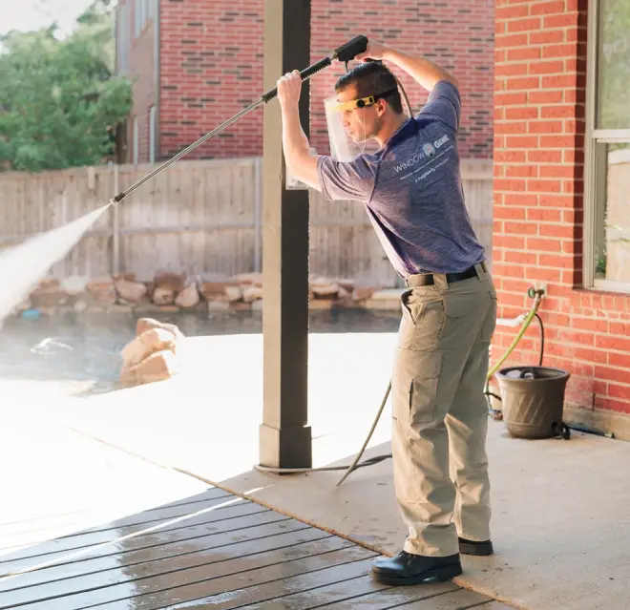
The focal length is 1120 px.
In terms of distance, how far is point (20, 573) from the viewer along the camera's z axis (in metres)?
4.48

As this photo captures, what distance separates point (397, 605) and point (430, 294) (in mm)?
1164

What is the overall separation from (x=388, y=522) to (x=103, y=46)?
24849 millimetres

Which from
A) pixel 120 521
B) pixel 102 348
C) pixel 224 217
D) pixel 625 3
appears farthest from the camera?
pixel 224 217

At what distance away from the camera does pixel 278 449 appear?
6000 mm

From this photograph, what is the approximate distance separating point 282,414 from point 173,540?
1.28 meters

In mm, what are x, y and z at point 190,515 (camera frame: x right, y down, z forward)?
(-587, 993, 5266)

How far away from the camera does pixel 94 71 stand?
23.5 metres

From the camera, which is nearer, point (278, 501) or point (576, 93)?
point (278, 501)

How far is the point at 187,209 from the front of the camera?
1802 cm

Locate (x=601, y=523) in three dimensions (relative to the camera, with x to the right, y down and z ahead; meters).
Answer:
(1.32, 1.00, 5.13)

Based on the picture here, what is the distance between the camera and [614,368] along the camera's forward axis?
690 centimetres

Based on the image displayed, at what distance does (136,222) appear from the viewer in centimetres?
1794

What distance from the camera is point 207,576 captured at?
14.6ft

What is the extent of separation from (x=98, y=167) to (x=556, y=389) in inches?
482

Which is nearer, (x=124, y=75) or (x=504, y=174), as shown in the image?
(x=504, y=174)

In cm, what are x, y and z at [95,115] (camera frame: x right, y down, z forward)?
(-391, -337, 1994)

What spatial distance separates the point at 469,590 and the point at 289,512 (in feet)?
4.10

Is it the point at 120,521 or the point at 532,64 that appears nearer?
the point at 120,521

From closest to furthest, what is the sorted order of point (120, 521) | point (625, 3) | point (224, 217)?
1. point (120, 521)
2. point (625, 3)
3. point (224, 217)

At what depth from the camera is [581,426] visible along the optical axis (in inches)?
279

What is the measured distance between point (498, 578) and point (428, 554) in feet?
1.03

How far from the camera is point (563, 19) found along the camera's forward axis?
708 centimetres
